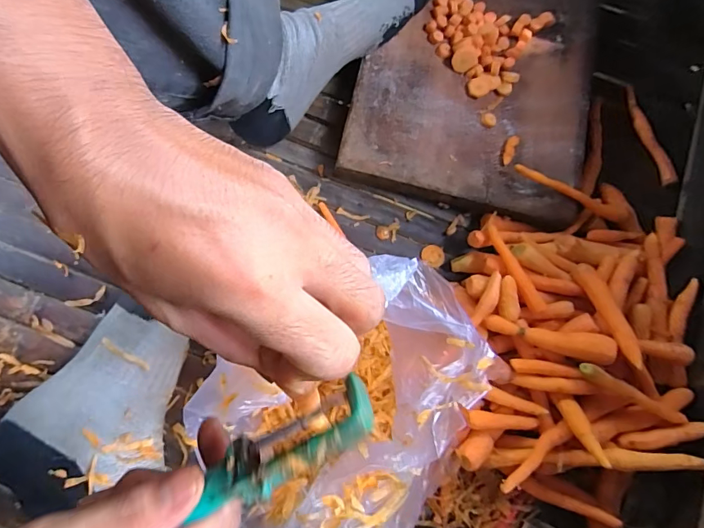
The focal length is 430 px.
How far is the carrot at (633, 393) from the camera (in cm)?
34.1
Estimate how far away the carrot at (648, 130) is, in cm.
45.6
